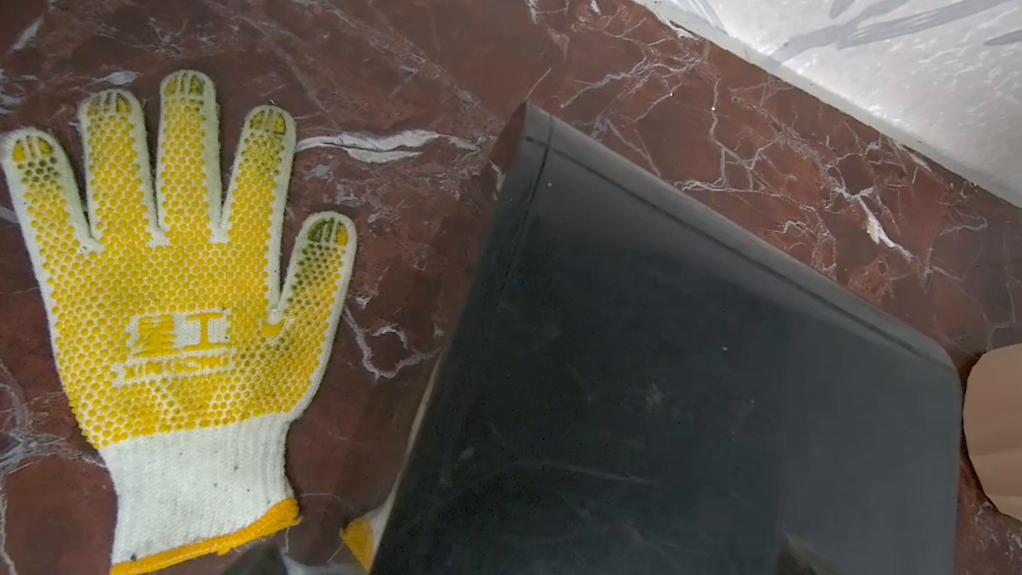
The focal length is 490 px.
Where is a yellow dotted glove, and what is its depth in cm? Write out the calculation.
Pixel: (176, 309)
Edges: (159, 128), (270, 535)
Apparent size = √((270 − 159)² + (535 − 128)²) = 422 px
Real size ≈ 20.5 cm
Distance = focal length × real size ÷ apparent size = 490 × 20.5 ÷ 422 = 23.8 cm
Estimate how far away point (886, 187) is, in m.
0.484
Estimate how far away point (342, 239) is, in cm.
28.3
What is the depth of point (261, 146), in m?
0.273
